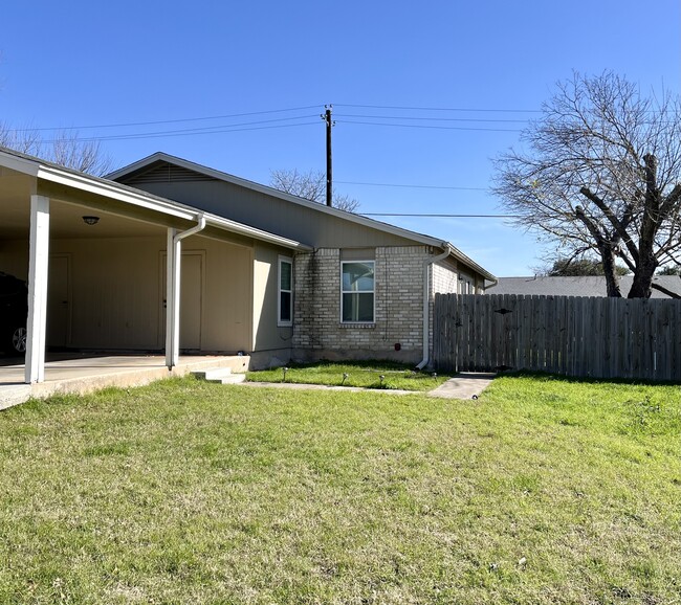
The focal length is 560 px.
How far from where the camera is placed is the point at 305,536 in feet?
11.0

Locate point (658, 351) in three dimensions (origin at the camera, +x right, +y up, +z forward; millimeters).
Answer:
(6542, -1002, 11523)

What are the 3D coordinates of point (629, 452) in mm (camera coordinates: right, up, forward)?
(2772, -1444, 5379)

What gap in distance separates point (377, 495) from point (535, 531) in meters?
1.11

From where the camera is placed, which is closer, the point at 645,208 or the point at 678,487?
the point at 678,487

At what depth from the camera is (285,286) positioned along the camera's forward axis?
13.1 m

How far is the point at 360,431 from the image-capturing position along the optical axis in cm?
588

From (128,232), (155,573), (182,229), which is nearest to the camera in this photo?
(155,573)

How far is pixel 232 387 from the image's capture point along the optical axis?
8.49 metres

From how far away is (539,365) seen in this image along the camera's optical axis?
39.4 ft

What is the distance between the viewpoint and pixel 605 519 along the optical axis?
3732mm

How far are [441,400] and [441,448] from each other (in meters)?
2.78

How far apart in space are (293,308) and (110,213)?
243 inches

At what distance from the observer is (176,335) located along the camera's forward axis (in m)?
8.81

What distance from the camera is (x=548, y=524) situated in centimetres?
362

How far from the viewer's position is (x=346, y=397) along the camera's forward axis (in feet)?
26.1

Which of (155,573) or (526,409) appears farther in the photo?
(526,409)

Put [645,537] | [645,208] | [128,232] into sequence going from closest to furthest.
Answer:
[645,537]
[128,232]
[645,208]

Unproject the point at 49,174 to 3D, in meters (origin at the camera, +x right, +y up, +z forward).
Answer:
(-3.21, 1.42, 6.19)

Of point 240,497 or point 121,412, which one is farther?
point 121,412

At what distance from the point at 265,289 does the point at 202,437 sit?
673 cm

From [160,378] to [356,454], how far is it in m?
4.45

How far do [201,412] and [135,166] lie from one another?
9412 millimetres
